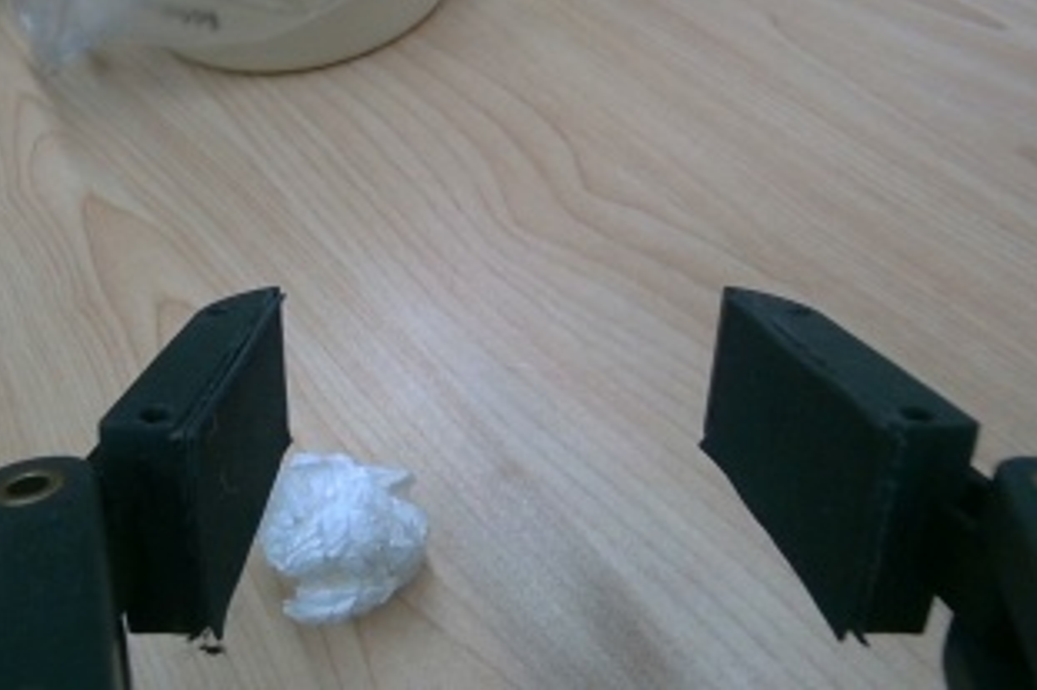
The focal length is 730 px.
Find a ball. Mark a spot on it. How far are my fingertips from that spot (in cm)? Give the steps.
Where the fingertips would meet: pixel (496, 331), depth ≈ 11.2 cm
Ball: pixel (341, 535), depth ≈ 14.1 cm
Forward = object depth - fingertip depth = 14.1 - 11.2 = 2.9 cm
Right of the fingertips ≈ -2.8 cm
Down from the fingertips ≈ 4.1 cm
Distance = sqrt(forward^2 + right^2 + down^2) = sqrt(2.9^2 + (-2.8)^2 + 4.1^2) = 5.7 cm
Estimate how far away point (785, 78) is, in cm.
24.0
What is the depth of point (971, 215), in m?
0.199
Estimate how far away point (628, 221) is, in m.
0.207
